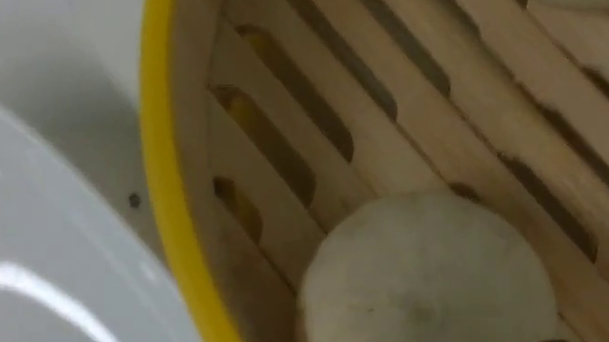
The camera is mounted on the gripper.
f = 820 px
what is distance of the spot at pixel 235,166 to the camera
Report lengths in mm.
199 mm

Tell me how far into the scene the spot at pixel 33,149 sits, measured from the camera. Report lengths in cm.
21.8 cm

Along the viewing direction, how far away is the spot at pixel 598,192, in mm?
185 mm

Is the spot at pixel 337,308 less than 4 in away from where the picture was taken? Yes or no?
No

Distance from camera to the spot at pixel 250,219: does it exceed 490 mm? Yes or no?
No

